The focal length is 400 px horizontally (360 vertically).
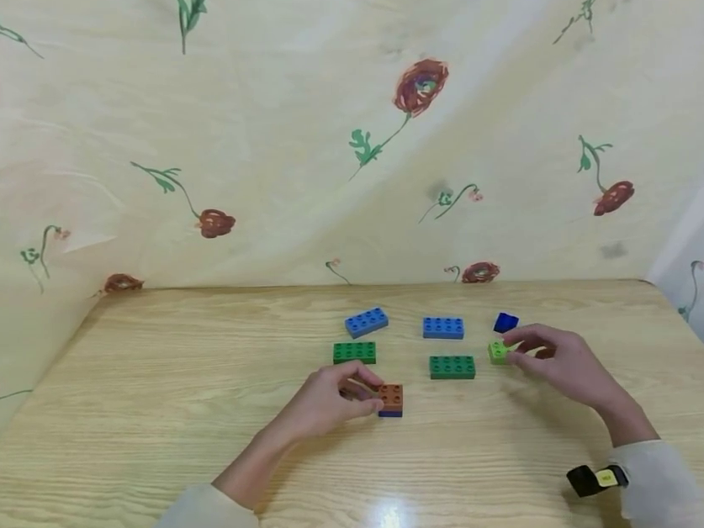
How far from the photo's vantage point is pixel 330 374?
1.638 feet

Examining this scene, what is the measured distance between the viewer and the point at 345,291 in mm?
735

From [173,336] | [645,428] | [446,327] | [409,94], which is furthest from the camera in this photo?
[173,336]

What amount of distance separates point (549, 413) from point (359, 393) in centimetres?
25.8

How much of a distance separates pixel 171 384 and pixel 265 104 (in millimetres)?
448

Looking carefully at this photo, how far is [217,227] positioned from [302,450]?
1.224 feet

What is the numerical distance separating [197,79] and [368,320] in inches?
16.60

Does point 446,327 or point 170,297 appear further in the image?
point 170,297

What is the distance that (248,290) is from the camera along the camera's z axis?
747 millimetres

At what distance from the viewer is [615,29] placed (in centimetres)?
41.0

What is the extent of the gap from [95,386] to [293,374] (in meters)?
0.278

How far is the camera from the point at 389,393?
0.516 metres

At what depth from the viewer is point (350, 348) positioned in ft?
1.971

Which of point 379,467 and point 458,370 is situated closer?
point 379,467

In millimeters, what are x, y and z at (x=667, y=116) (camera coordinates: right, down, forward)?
(401, -210, 464)

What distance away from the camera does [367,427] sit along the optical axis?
0.524 metres

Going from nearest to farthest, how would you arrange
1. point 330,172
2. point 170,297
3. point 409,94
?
point 409,94 → point 330,172 → point 170,297

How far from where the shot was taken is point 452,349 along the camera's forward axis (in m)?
0.600

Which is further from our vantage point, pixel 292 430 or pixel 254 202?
pixel 254 202

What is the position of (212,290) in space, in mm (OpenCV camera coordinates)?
(-248, 54, 753)

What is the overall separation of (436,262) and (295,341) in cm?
27.8

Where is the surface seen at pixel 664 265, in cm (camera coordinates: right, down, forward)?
(54.6, 0.4, 63.8)

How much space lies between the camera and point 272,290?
0.745 meters
